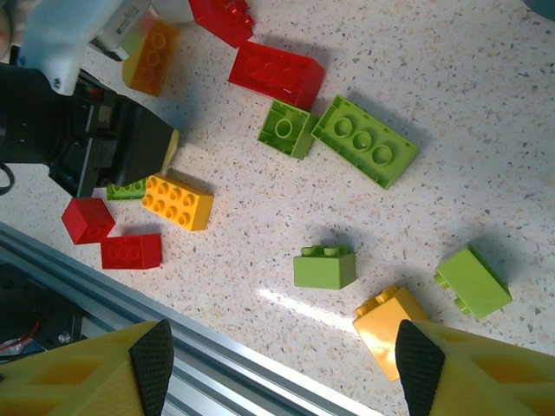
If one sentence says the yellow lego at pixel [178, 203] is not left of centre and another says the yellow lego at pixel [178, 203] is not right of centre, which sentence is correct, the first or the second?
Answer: The second.
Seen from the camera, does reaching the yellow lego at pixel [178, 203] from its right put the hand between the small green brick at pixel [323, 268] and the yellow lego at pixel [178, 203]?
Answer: Yes.
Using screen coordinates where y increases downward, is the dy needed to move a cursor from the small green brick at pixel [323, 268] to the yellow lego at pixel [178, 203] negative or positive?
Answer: Negative.
